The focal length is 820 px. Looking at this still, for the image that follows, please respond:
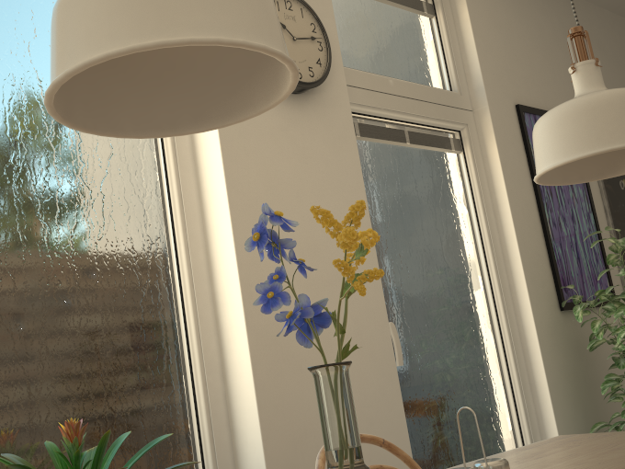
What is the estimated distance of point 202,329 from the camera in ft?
8.27

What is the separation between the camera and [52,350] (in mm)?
2186

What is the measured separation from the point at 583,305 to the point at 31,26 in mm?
2505

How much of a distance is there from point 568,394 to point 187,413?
1955mm

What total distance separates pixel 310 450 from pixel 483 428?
112cm

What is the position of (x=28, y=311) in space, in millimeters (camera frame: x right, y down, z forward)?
(-770, 208, 2163)

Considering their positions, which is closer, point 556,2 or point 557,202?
point 557,202

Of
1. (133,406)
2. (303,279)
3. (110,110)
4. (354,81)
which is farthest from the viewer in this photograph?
(354,81)

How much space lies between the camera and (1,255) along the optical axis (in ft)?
7.04

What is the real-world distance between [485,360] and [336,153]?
3.89ft

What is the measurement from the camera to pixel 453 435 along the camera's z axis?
128 inches

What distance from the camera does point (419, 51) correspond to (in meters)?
3.74

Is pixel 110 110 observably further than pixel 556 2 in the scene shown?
No

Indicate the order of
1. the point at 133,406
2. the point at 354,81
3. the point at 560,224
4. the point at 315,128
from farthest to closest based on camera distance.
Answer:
the point at 560,224 > the point at 354,81 > the point at 315,128 > the point at 133,406

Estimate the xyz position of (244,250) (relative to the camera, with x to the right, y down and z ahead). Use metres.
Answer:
(-0.21, 0.05, 2.53)

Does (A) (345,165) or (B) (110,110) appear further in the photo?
(A) (345,165)

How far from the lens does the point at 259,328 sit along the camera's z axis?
2.50m

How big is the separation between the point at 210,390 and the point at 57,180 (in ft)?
2.56

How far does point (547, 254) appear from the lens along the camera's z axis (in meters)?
3.86

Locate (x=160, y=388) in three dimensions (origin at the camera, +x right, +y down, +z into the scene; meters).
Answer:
(-0.45, 0.46, 2.41)

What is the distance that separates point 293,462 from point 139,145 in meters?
1.09

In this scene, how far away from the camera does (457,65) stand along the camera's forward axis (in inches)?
152

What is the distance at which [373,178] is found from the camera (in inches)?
129
